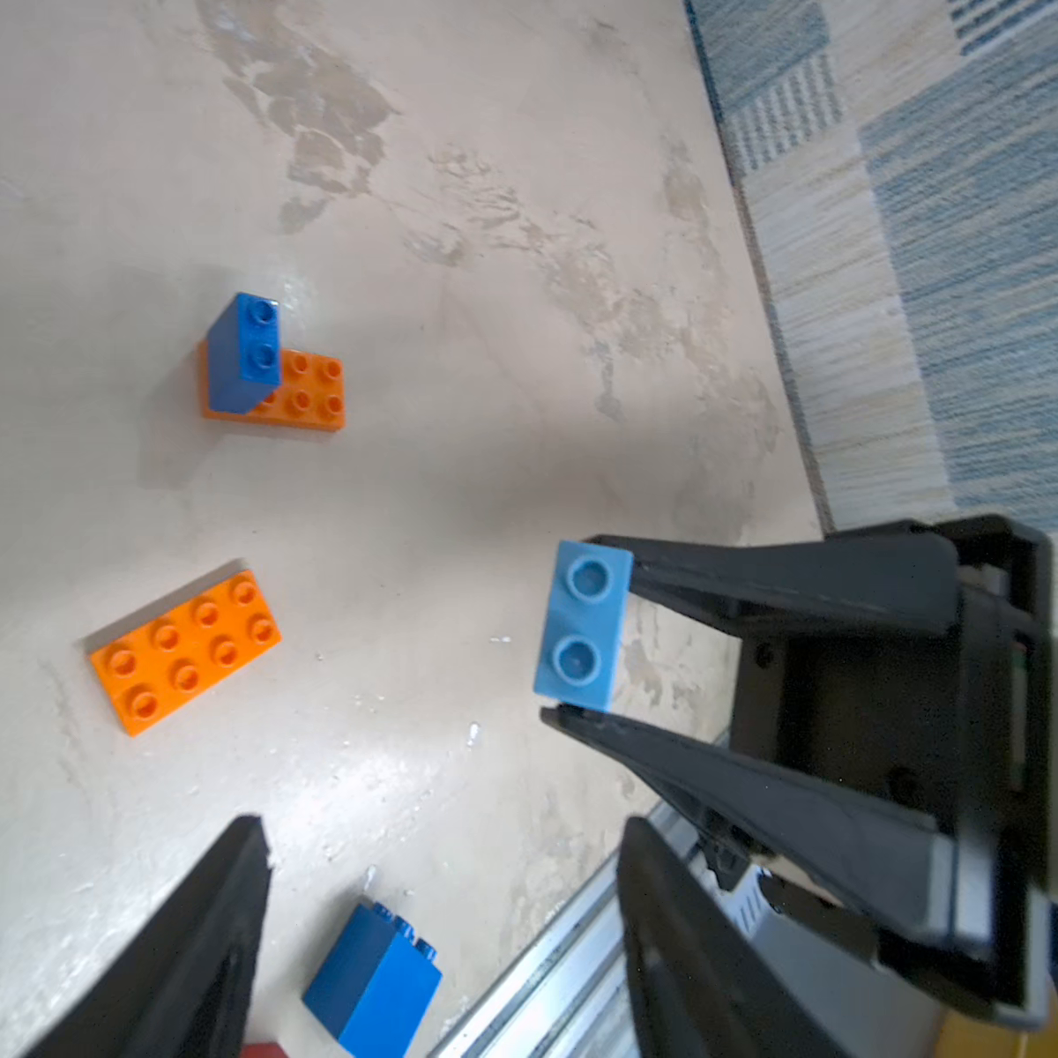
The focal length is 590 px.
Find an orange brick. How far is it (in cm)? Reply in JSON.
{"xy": [183, 651], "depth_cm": 22.5}
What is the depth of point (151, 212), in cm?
24.9
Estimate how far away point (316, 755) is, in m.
0.25
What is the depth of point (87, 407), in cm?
22.3
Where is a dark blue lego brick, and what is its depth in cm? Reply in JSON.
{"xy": [371, 989], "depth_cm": 22.2}
